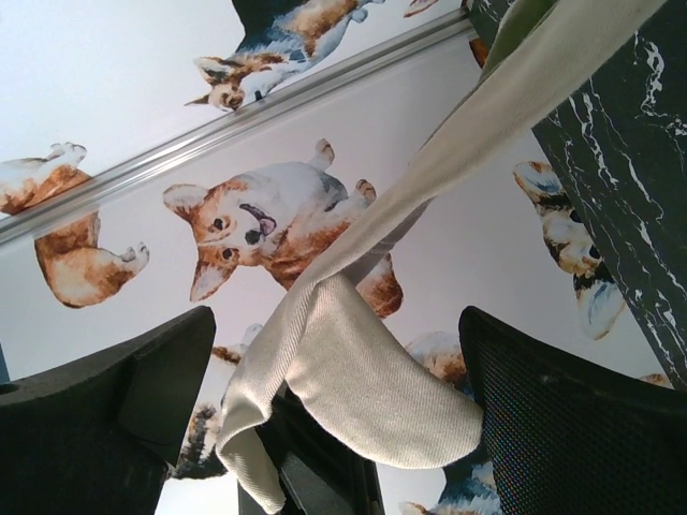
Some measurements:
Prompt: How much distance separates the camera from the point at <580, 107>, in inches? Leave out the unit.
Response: 19

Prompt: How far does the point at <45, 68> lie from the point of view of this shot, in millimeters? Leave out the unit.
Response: 479

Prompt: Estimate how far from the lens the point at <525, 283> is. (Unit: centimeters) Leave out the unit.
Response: 65

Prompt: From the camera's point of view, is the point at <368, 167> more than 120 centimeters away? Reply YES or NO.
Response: NO

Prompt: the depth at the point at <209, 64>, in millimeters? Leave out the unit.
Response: 581

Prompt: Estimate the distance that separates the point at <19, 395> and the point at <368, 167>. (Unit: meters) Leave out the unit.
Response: 0.66

